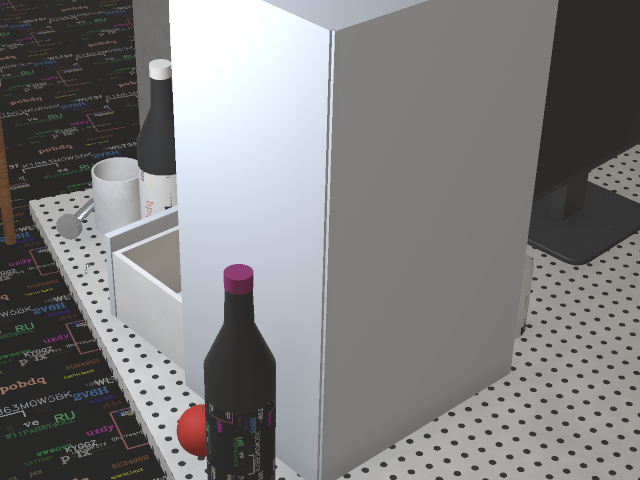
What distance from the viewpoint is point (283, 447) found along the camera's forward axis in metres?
1.45

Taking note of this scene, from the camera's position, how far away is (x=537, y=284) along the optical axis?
179.2 centimetres

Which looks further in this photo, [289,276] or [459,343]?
[459,343]

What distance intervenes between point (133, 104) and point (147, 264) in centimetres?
235.5

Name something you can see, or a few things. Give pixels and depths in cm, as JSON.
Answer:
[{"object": "bottle", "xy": [240, 389], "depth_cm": 128.7}, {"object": "bolt", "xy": [73, 222], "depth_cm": 184.6}]

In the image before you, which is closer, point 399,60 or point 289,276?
point 399,60

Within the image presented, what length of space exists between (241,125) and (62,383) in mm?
1609

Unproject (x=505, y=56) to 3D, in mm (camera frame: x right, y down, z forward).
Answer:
(196, -194, 1324)

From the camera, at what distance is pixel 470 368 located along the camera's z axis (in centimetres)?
154.2

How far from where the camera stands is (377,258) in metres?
1.32

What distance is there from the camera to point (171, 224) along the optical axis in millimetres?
1684

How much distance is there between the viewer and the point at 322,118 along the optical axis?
1183 mm

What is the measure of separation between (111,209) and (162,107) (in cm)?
22.1

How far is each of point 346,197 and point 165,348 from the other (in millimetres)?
471

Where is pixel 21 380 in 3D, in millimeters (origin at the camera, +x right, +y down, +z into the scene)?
(-659, 310, 2765)

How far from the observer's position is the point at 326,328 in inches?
51.45

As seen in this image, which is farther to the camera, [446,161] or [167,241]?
[167,241]

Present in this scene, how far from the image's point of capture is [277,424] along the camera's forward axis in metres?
1.44
